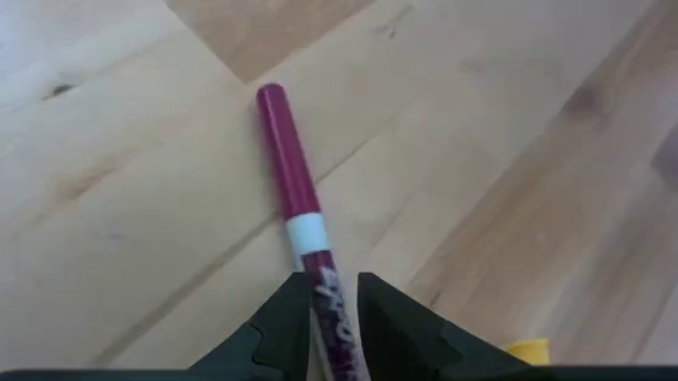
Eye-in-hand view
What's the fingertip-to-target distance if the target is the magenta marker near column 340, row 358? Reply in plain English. Distance from the claw tips to the magenta marker near column 340, row 358 is estimated at 0.8 in.
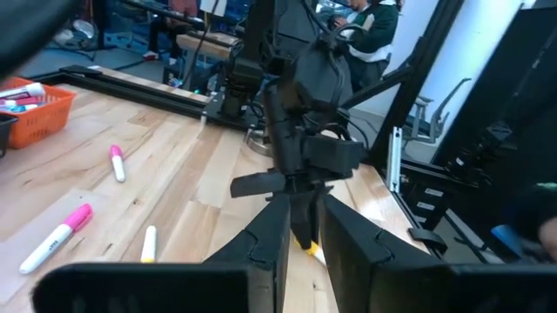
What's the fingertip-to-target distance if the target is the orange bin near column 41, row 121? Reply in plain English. Distance from the claw tips to the orange bin near column 41, row 121 is estimated at 17.1 in.
